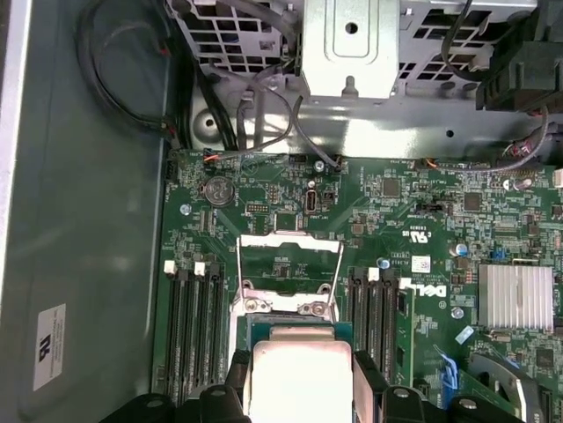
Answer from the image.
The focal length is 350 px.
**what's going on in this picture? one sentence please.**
a gripper holds a flat, shiny metal-topped part over a green dell circuit board inside a metal computer case, with memory slots, cables and a finned silver block around it.

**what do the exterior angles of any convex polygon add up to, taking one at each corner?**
they always add up to 360 degrees.

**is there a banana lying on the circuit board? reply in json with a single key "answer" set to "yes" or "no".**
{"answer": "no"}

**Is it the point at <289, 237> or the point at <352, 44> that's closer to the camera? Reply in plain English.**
Weighing the point at <289, 237> against the point at <352, 44> for camera distance, the nearer is the point at <352, 44>.

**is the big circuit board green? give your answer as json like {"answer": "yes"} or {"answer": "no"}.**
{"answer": "yes"}

